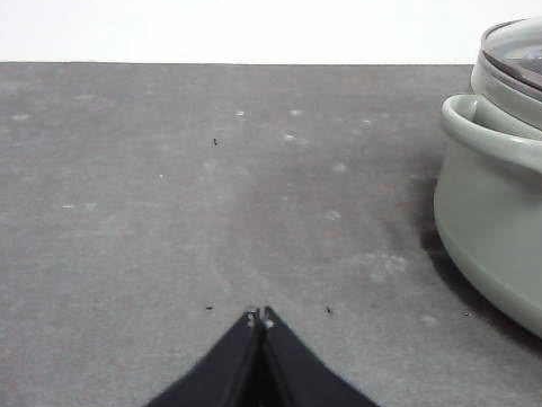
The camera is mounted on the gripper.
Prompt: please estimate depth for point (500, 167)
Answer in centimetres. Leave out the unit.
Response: 26.5

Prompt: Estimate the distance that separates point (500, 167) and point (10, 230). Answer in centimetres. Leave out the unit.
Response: 33.1

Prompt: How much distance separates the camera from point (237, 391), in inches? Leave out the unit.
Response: 3.5

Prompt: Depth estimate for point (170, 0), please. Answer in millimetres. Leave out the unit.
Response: 731

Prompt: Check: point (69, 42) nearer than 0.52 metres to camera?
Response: no

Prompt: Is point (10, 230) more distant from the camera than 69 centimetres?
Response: no

